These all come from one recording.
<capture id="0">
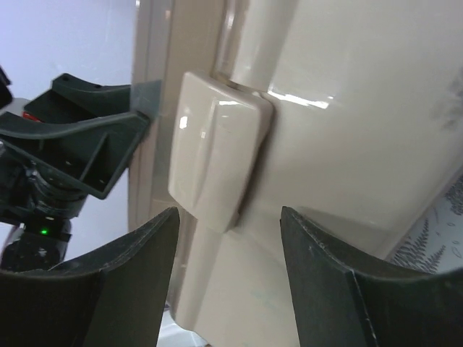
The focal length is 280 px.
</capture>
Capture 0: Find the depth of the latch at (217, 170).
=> 0.158m
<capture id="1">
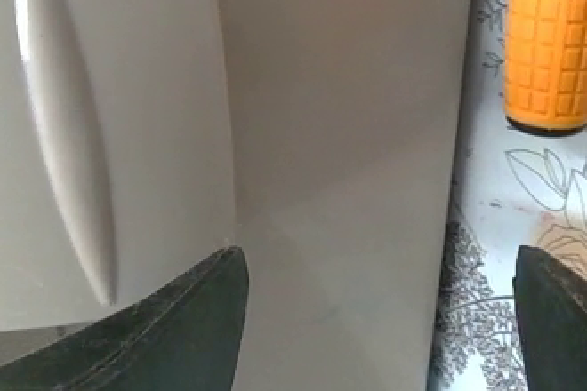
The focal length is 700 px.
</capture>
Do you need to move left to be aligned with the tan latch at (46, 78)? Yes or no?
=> Yes
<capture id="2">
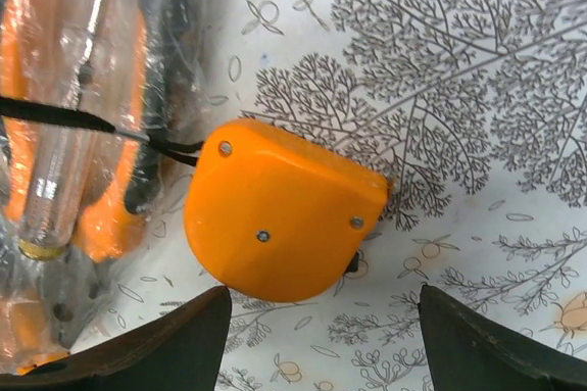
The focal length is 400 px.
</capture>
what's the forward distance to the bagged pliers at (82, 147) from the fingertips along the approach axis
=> 0.020m
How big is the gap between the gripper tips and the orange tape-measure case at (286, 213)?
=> 0.038m
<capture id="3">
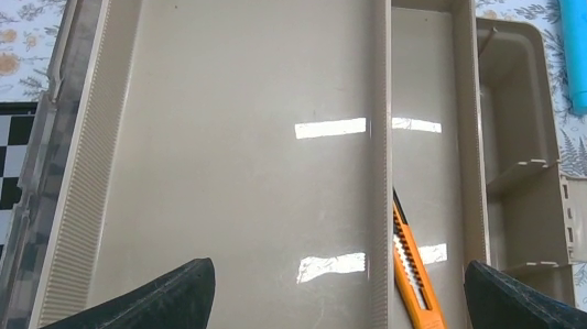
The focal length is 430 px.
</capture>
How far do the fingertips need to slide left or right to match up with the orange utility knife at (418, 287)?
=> Right 0.057m
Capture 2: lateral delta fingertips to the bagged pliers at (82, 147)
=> Left 0.074m
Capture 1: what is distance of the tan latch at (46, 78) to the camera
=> 0.116m
